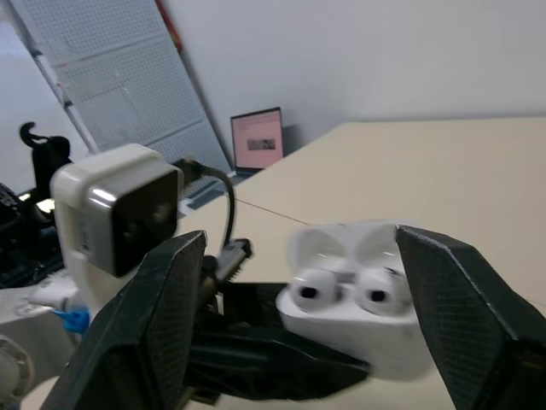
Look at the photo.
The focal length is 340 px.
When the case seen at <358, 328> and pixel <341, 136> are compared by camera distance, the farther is pixel <341, 136>.
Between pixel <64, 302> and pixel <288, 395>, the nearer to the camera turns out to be pixel <288, 395>.
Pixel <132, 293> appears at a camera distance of 67 millimetres.
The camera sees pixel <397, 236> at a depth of 102 millimetres.
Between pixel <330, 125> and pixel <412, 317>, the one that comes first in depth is pixel <412, 317>.
